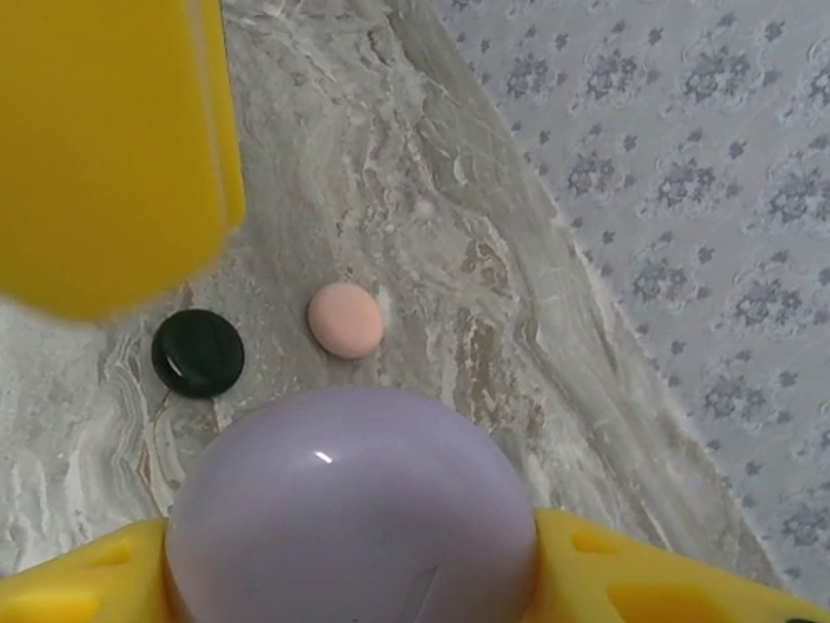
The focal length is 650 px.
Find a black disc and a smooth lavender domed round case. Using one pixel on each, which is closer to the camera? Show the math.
Black disc: at (197, 351), depth ≈ 33.7 cm
Smooth lavender domed round case: at (353, 535), depth ≈ 7.4 cm
Compare the depths: 7.4 < 33.7
Closer: smooth lavender domed round case
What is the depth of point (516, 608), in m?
0.081
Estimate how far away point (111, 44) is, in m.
0.063
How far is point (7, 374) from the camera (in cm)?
30.4
